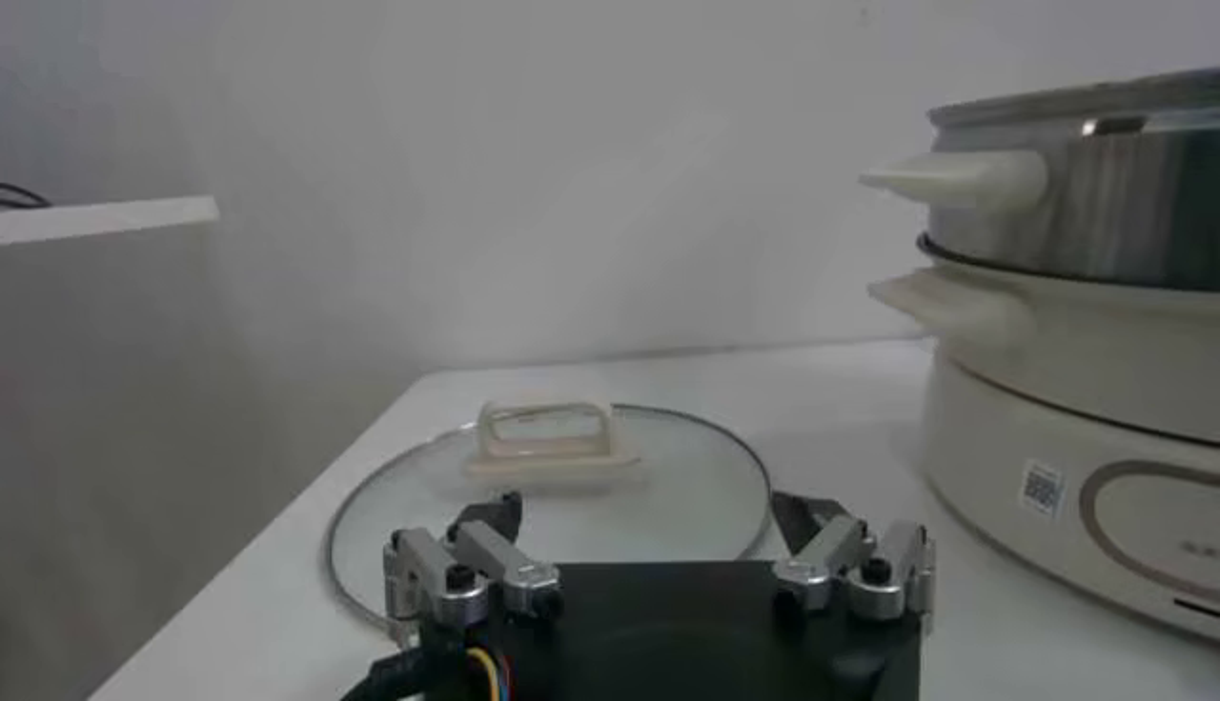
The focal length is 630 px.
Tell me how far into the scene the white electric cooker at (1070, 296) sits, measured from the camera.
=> 247 mm
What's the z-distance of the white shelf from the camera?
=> 356 mm
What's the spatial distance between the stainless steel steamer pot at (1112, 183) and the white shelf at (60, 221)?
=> 515 mm
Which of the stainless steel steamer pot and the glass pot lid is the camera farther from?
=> the glass pot lid
